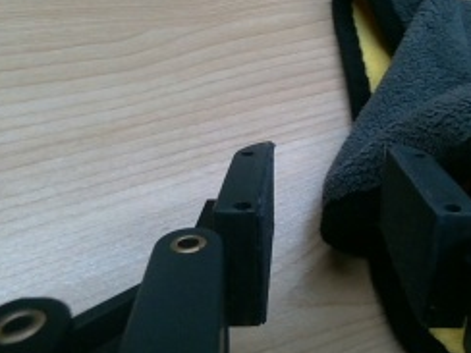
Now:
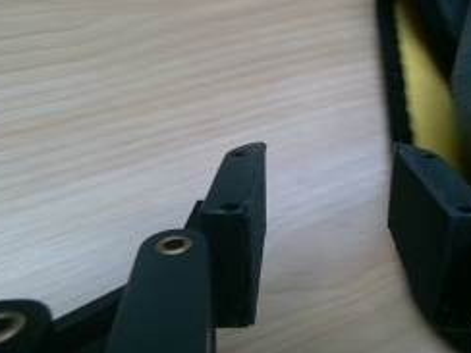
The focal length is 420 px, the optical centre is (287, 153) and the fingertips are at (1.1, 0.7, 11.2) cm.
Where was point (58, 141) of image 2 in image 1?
[108, 150]
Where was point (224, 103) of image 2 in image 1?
[266, 116]
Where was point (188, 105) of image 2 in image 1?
[231, 117]
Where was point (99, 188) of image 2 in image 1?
[147, 197]
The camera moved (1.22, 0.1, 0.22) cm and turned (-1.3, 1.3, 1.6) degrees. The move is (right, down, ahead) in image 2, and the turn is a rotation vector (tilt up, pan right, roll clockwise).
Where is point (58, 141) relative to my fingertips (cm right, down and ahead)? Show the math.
Match in image 1: (108, 150)
Lens distortion: small
Corrected for the turn = (108, 150) rotated by (1.3, -1.3, -1.6) degrees = (96, 146)
Shift in x = 96 - 58 = 38 px
Pixels from centre = 96 - 287 = -191 px
Depth = (focal length × move right - pixels from centre × move ahead) / shift = (420 × 1.22 - (-191) × 0.22) / 38 = (512.4 - (-42.02)) / 38 = 554.42 / 38 = 14.6 cm
Right of the camera = (x - centre x) × depth / focal length = (58 - 287) × 14.6 / 420 = -8.0 cm
Down from the camera = (y - centre y) × depth / focal length = (141 - 153) × 14.6 / 420 = -0.4 cm
Offset = (right, down, depth) - fingertips = (-8.0, -0.4, 14.6) - (1.1, 0.7, 11.2) = (-9.1, -1.1, 3.4) cm
Between the fingers? no
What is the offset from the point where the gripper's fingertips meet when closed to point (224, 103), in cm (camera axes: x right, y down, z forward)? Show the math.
Match in image 1: (266, 116)
Lens distortion: small
Corrected for the turn = (266, 116) rotated by (1.3, -1.3, -1.6) degrees = (255, 107)
Shift in x = 255 - 224 = 31 px
Pixels from centre = 255 - 287 = -32 px
Depth = (focal length × move right - pixels from centre × move ahead) / shift = (420 × 1.22 - (-32) × 0.22) / 31 = (512.4 - (-7.04)) / 31 = 519.44 / 31 = 16.8 cm
Right of the camera = (x - centre x) × depth / focal length = (224 - 287) × 16.8 / 420 = -2.5 cm
Down from the camera = (y - centre y) × depth / focal length = (103 - 153) × 16.8 / 420 = -2.0 cm
Offset = (right, down, depth) - fingertips = (-2.5, -2.0, 16.8) - (1.1, 0.7, 11.2) = (-3.6, -2.7, 5.6) cm
Between the fingers? no
